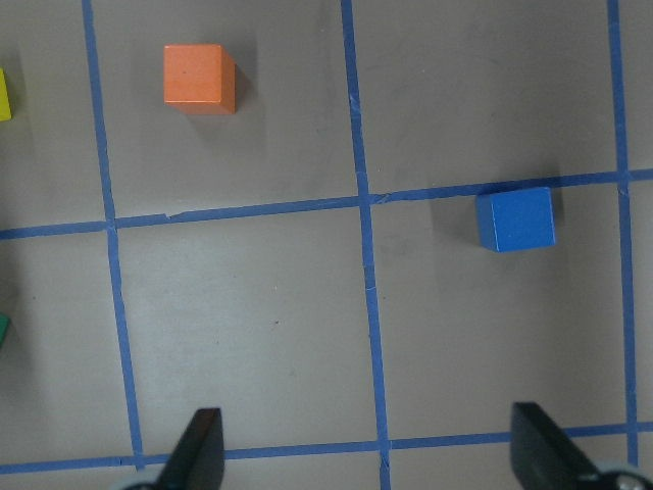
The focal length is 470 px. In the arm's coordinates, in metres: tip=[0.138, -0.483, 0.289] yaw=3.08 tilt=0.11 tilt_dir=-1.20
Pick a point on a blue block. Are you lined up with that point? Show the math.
Blue block: pixel (515, 219)
Going straight down, the gripper lands at: (357, 301)
Gap right in the image: about 0.132 m
Gap up in the image: about 0.072 m
Image right, in the arm's axes = (cos(yaw), sin(yaw)) = (cos(3.08), sin(3.08)) = (-0.998, 0.062)
Image up, in the arm's axes = (-sin(yaw), cos(yaw)) = (-0.062, -0.998)
Move = gap right * image right + gap up * image up = 0.132 * (-0.998, 0.062) + 0.072 * (-0.062, -0.998) = (-0.136, -0.064) m
New position = tip + move = (0.138, -0.483) + (-0.136, -0.064) = (0.002, -0.547) m
Length of the move = sqrt((-0.136)^2 + (-0.064)^2) = 0.150 m
Lined up (within 0.02 m)? 0.150 >= 0.02, so no
